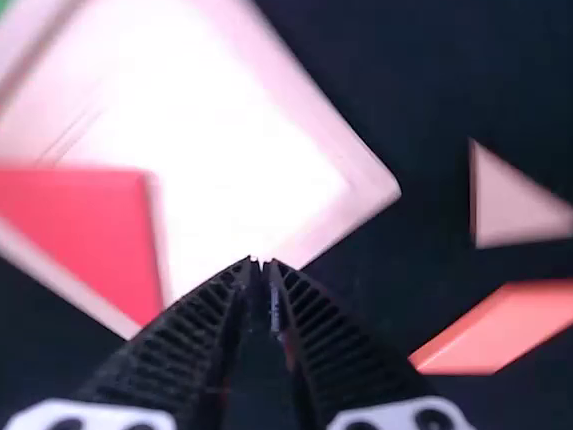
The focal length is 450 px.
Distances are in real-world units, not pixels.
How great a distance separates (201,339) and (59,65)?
10.3cm

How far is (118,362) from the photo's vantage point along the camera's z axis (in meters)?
0.090

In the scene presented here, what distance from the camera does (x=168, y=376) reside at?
3.45 inches

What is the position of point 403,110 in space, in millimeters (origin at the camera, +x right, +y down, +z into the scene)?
(38, -34, 149)

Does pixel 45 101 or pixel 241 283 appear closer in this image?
pixel 241 283

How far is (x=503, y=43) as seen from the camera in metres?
0.139

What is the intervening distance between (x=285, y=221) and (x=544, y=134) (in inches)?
3.64

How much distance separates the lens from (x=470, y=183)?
160 millimetres

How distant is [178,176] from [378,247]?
79 mm

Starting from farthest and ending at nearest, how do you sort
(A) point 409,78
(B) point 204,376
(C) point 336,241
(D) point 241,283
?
1. (C) point 336,241
2. (A) point 409,78
3. (D) point 241,283
4. (B) point 204,376

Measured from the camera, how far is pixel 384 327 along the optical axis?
0.191 metres

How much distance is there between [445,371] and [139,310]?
0.432ft

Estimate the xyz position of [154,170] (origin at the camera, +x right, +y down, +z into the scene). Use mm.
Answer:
(-47, -16, 161)

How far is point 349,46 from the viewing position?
140 millimetres

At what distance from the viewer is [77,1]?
13.6 centimetres

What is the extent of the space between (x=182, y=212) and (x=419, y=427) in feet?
0.377

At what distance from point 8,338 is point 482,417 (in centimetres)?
21.6

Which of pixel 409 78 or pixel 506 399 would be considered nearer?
pixel 409 78

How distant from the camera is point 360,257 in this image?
0.573 feet

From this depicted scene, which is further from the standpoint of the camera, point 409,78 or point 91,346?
point 91,346

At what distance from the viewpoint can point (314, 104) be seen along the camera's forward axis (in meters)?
0.147

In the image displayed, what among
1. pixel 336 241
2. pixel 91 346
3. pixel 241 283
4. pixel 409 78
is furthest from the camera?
pixel 91 346

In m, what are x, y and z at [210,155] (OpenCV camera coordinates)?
(-0.026, -0.021, 0.157)
